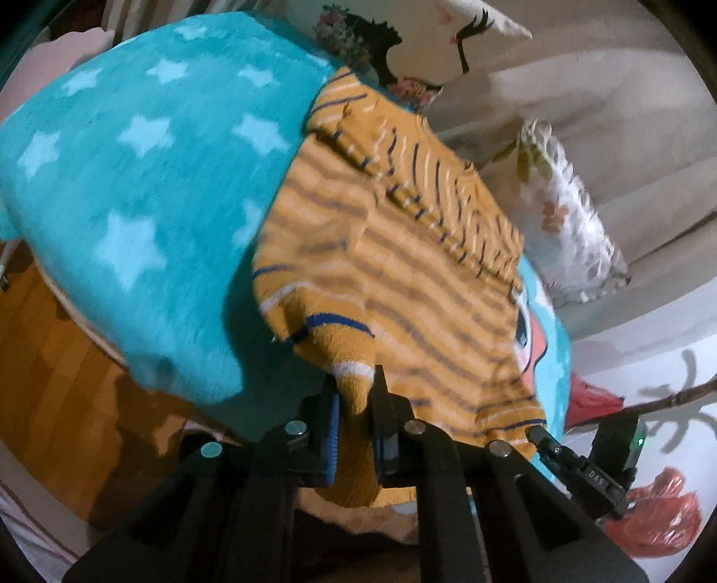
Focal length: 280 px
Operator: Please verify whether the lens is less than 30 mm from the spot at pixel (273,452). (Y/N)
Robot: N
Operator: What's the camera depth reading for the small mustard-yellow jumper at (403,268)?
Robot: Roughly 262 mm.
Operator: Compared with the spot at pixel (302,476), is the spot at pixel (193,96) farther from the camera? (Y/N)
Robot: Y
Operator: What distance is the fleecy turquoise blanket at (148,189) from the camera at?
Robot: 147 mm.
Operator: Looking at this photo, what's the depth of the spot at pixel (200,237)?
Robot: 166 mm or so.
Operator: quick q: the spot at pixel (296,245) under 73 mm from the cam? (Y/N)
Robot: N
